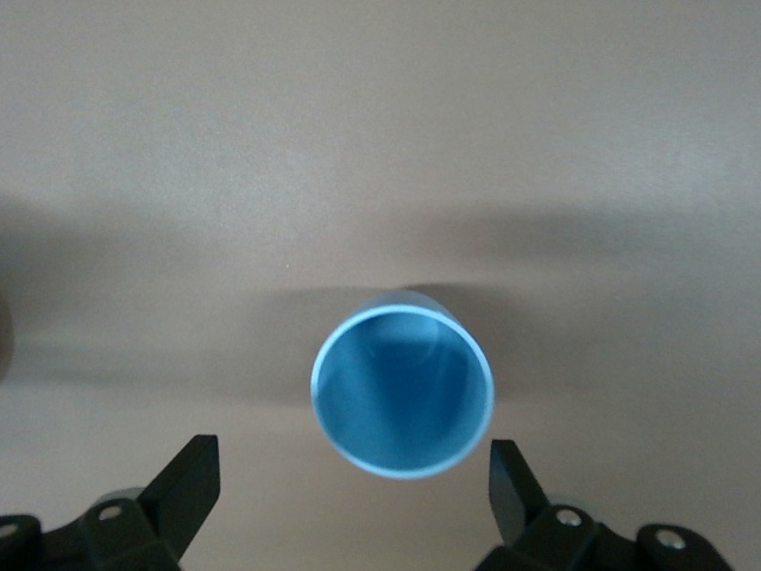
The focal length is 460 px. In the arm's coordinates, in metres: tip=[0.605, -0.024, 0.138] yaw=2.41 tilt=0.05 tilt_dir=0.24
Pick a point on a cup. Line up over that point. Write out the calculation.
Cup: pixel (402, 383)
Where the gripper would land: (373, 362)
Error right in the picture ≈ 0.018 m
Error up in the picture ≈ -0.012 m
Picture right, in the arm's axes = (cos(yaw), sin(yaw)) = (cos(2.41), sin(2.41)) = (-0.744, 0.668)
Picture up, in the arm's axes = (-sin(yaw), cos(yaw)) = (-0.668, -0.744)
Move = error right × picture right + error up × picture up = 0.018 × (-0.744, 0.668) + (-0.012) × (-0.668, -0.744) = (-0.005, 0.021) m
Goal = tip + move = (0.605, -0.024) + (-0.005, 0.021) = (0.600, -0.003) m
Length of the move = √((-0.005)² + 0.021²) = 0.022 m
Lined up to begin with (within 0.02 m)? 0.022 ≥ 0.02, so no
